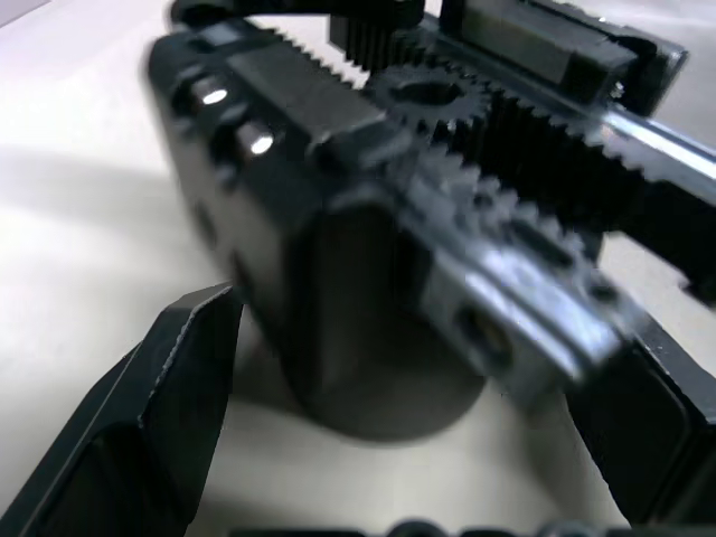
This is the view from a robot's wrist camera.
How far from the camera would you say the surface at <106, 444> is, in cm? 5.8 centimeters
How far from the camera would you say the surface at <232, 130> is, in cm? 5.9 centimeters
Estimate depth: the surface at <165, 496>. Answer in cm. 6.4 centimeters
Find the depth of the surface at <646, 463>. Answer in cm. 6.6 centimeters
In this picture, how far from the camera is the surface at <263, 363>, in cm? 9.7 centimeters
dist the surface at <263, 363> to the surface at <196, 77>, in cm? 5.9 centimeters
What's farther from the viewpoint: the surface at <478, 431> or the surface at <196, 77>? the surface at <478, 431>
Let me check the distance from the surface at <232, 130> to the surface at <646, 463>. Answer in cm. 7.8 centimeters
